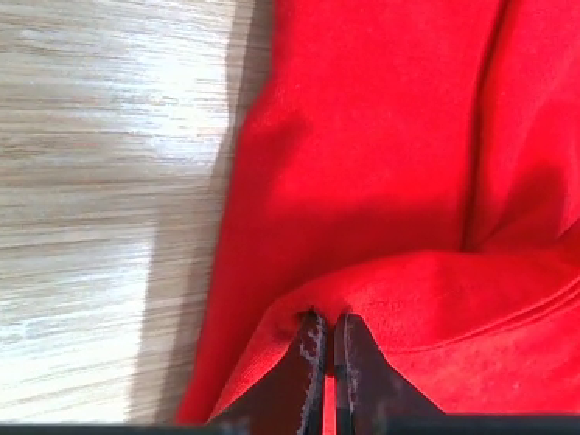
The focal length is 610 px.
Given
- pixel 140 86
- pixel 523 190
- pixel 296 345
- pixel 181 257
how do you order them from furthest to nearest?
pixel 523 190 → pixel 181 257 → pixel 140 86 → pixel 296 345

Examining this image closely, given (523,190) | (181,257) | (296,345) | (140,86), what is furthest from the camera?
(523,190)

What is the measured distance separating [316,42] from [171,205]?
0.055 metres

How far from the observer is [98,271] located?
0.157 meters

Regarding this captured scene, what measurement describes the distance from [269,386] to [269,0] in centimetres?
9.9

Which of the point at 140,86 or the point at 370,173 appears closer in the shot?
the point at 140,86

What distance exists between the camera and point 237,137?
163 mm

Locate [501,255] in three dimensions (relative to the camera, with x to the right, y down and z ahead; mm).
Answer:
(68, 12, 190)

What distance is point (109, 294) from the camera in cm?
16.1

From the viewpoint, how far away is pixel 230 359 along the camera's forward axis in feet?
0.566

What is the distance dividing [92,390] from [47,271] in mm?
39

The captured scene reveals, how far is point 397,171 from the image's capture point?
0.179 metres

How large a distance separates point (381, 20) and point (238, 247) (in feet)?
0.231

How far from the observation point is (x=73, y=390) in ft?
0.545

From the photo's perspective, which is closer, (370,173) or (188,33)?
(188,33)

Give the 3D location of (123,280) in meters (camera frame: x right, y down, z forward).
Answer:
(-0.043, 0.016, 0.161)

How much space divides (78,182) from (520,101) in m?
0.130

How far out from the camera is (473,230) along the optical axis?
0.201m

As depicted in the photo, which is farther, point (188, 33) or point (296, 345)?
point (188, 33)

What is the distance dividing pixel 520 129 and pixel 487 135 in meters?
0.012

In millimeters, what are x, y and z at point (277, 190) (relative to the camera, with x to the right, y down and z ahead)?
(-3, -7, 162)

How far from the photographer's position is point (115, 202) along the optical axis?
15.3cm

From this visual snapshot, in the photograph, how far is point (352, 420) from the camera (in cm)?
8.1
